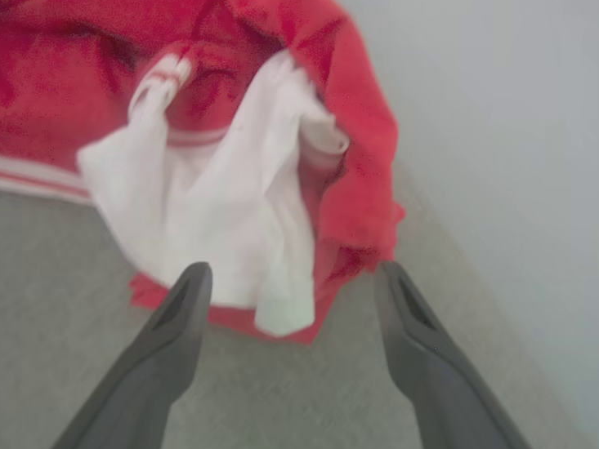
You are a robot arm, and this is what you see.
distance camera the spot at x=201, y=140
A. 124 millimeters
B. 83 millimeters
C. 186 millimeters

C. 186 millimeters

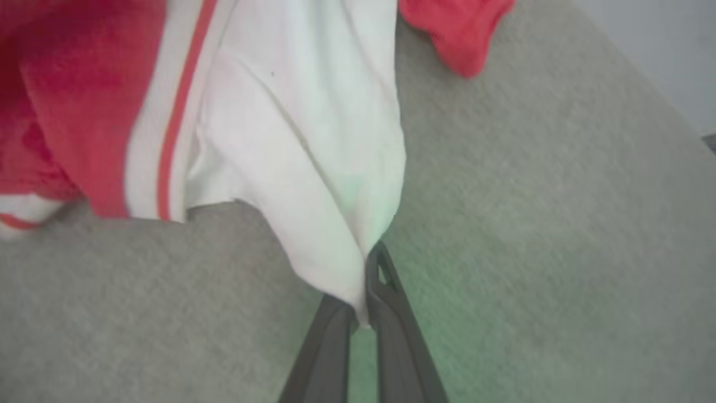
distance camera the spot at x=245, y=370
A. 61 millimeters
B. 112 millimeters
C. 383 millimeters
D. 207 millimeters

B. 112 millimeters

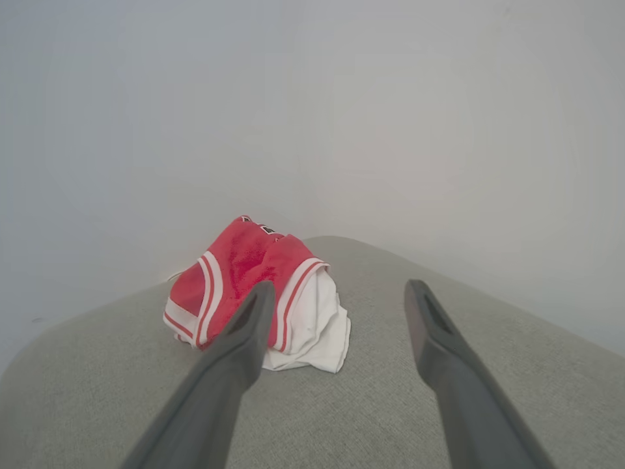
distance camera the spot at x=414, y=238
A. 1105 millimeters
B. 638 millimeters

B. 638 millimeters

